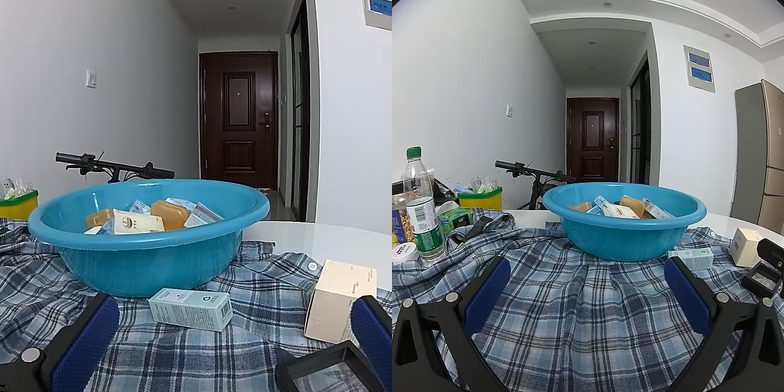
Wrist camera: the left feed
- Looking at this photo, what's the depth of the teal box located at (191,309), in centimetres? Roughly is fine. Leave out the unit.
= 24
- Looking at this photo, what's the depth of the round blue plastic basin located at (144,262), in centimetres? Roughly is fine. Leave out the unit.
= 27
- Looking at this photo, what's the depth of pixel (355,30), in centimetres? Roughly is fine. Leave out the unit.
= 122
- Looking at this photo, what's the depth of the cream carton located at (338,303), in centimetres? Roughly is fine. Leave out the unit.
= 19
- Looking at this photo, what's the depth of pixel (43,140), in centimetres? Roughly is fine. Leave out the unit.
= 108
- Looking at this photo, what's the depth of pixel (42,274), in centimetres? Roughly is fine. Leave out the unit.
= 36
